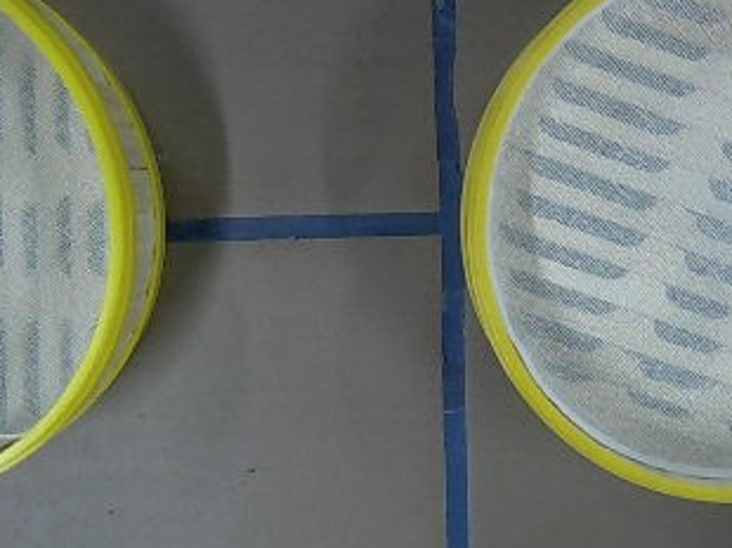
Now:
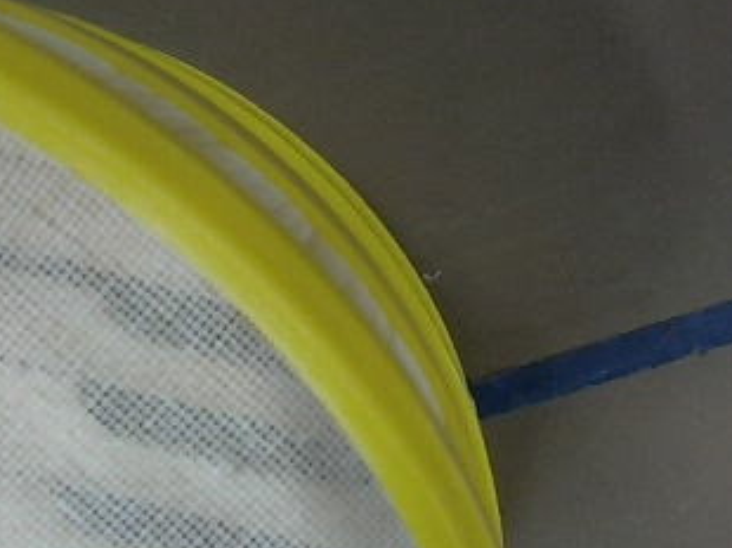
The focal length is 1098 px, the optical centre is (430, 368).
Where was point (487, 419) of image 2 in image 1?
[172, 243]
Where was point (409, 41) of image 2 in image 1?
[176, 36]
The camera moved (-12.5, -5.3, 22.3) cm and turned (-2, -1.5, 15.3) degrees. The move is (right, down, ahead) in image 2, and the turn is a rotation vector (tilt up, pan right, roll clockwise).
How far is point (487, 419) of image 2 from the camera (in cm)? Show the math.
Same point in image 1: (172, 243)
Lens distortion: small
Corrected for the turn = (172, 243) rotated by (2, 1.5, -15.3) degrees = (172, 274)
Disparity in x = 172 - 487 = -315 px
Pixels from centre = 172 - 430 = -258 px
Depth = (focal length * move right - pixels from centre * move ahead) / disparity = (1098 * (-12.5) - (-258) * 22.3) / (-315) = (-13725 - (-5753.4)) / (-315) = -7971.6 / (-315) = 25.3 cm
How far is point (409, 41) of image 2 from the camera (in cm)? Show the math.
Same point in image 1: (176, 36)
Lens distortion: small
Corrected for the turn = (176, 36) rotated by (2, 1.5, -15.3) degrees = (120, 72)
Disparity in x = 120 - 409 = -289 px
Pixels from centre = 120 - 430 = -310 px
Depth = (focal length * move right - pixels from centre * move ahead) / disparity = (1098 * (-12.5) - (-310) * 22.3) / (-289) = (-13725 - (-6913)) / (-289) = -6812 / (-289) = 23.6 cm
